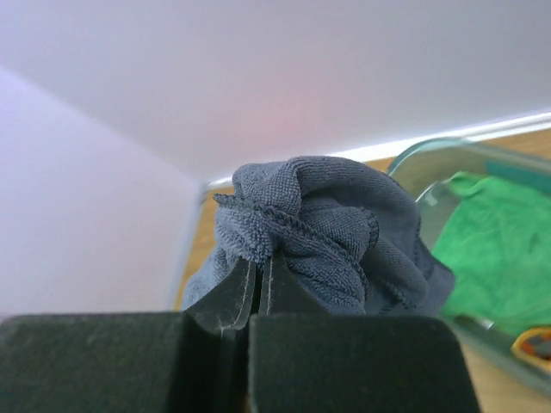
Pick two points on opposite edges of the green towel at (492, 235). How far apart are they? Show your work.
True size ≈ 20.2 cm
Opposite edges: (492, 176), (492, 320)
Apparent size = 320 - 176 = 144 px
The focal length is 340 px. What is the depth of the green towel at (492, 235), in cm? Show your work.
Depth = focal length · true size / apparent size = 340 · 20.2 / 144 = 47.7 cm
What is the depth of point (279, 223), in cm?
12.3
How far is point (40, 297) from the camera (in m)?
0.703
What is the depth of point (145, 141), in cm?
89.1
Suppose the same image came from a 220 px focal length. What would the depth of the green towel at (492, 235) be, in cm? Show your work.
Depth = focal length · true size / apparent size = 220 · 20.2 / 144 = 30.9 cm
